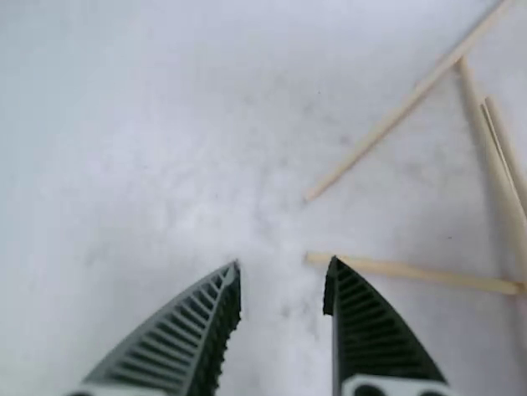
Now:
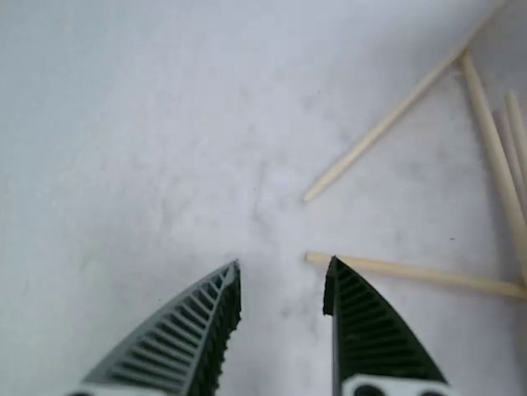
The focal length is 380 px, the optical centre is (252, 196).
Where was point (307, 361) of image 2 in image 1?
[307, 359]
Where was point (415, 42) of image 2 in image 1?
[413, 46]
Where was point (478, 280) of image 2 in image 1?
[477, 279]
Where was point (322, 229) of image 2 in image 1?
[322, 230]
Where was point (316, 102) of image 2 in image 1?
[316, 105]
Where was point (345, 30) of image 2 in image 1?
[344, 35]
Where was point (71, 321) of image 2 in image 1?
[75, 321]
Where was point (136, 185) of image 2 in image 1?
[139, 187]
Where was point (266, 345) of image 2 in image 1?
[267, 344]
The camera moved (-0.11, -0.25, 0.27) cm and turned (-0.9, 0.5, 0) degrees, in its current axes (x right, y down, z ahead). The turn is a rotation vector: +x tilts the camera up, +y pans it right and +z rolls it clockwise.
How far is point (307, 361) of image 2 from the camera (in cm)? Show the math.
In image 1: (307, 359)
Lens distortion: small
Without the rotation = (307, 359) rotated by (0.9, -0.5, 0) degrees = (303, 352)
Shift in y = 352 − 361 = -9 px, too small to triangulate
Depth by eye ≈ 15.5 cm
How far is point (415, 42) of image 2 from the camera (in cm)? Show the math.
In image 1: (413, 46)
Lens distortion: small
Without the rotation = (413, 46) rotated by (0.9, -0.5, 0) degrees = (410, 40)
Shift in x = 410 − 415 = -5 px, too small to triangulate
Depth by eye ≈ 18.3 cm
